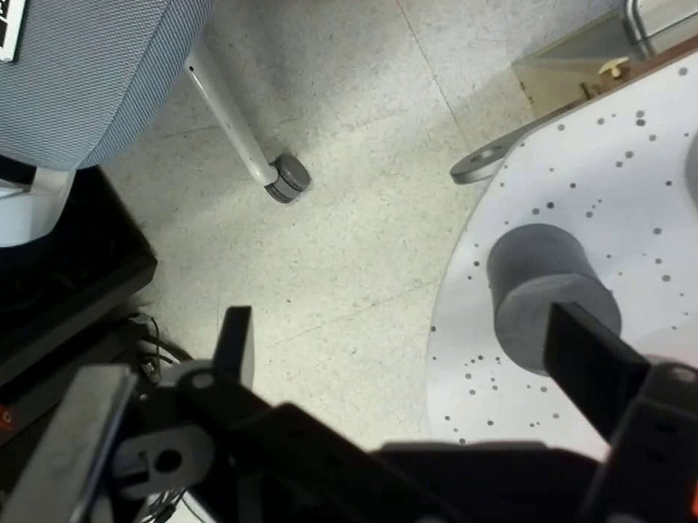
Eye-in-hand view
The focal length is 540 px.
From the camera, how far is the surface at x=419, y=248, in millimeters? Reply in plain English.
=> I'd say 859 millimetres.
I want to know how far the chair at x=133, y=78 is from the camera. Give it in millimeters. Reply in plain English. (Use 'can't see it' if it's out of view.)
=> I'd say 391 millimetres.
